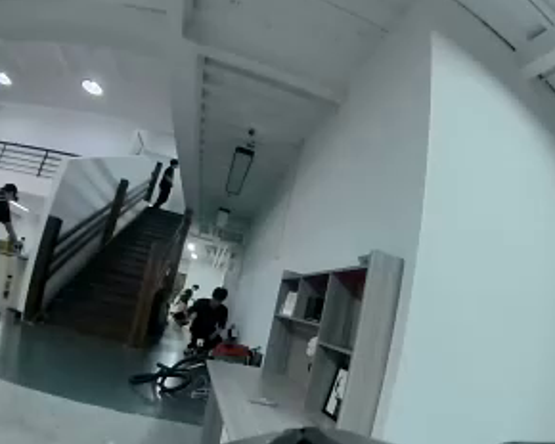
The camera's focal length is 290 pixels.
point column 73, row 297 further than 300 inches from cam no
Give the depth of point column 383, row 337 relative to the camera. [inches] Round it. 32 inches
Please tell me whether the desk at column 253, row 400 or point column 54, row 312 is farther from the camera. point column 54, row 312
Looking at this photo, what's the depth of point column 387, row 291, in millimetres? 847 millimetres
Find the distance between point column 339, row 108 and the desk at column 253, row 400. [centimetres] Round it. 207 centimetres
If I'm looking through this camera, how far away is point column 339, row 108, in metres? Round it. 2.19 metres
